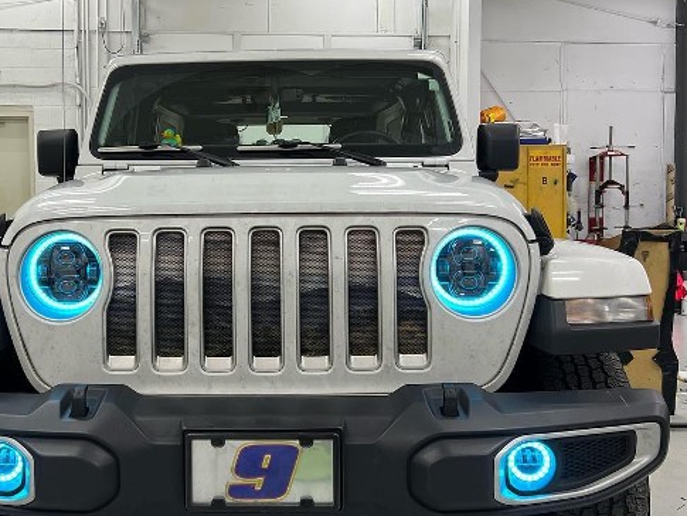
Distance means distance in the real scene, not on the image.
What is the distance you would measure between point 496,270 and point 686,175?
10.4m

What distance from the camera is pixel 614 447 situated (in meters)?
1.79

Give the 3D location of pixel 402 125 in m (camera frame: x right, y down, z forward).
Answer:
(0.21, -0.48, 2.98)

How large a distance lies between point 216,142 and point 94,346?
1.26 meters

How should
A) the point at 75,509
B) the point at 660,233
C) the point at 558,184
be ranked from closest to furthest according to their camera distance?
the point at 75,509 → the point at 660,233 → the point at 558,184

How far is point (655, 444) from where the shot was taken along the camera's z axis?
69.8 inches

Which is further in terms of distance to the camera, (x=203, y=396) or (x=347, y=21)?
(x=347, y=21)

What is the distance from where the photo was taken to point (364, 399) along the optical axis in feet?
5.60

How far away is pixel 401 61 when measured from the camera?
3104mm

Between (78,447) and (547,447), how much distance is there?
0.95 metres

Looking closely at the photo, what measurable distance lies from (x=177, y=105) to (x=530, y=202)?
7455mm

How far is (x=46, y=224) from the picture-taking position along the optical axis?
1.74 meters

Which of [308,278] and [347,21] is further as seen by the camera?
[347,21]

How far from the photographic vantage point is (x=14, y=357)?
1998mm

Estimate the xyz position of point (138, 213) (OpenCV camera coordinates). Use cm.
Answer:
(-45, -10, 175)

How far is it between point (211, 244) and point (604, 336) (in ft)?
2.87

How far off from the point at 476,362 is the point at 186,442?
0.65 metres

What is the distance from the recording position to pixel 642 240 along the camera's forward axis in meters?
4.60

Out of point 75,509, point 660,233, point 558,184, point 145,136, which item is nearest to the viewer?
point 75,509

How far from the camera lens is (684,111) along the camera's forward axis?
1149 cm

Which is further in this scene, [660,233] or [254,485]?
[660,233]

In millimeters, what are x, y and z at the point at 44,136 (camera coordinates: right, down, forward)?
(-1039, -421, 2758)

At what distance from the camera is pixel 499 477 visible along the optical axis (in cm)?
167
